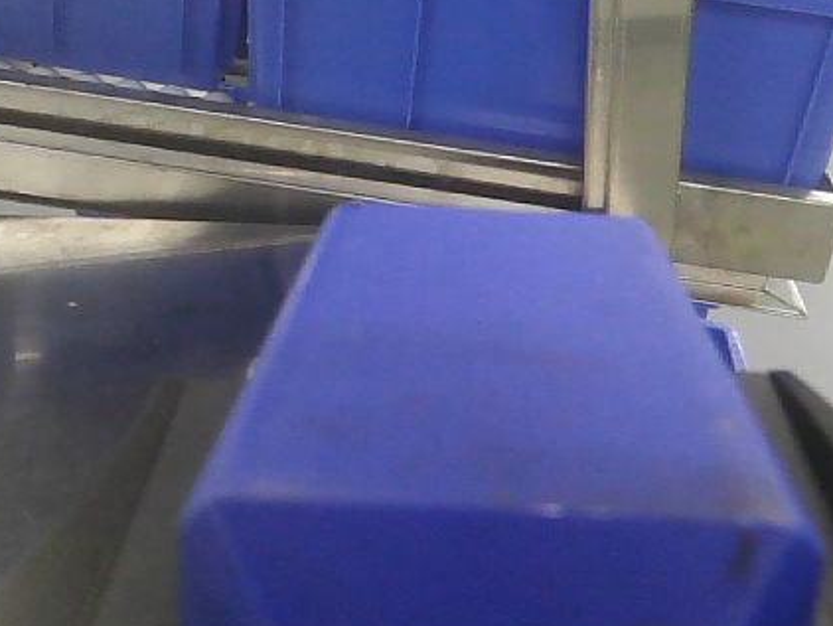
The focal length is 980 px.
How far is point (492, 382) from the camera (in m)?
0.083
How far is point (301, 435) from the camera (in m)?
0.075
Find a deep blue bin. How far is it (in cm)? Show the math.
Pixel: (492, 463)
Opposite edges: (218, 443), (766, 443)
Apparent size = 766 - 218 = 548 px
Physical size ≈ 4.2 cm
Distance from the camera = focal length · physical size / apparent size = 980 · 4.2 / 548 = 7.5 cm
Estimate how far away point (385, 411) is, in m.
0.079
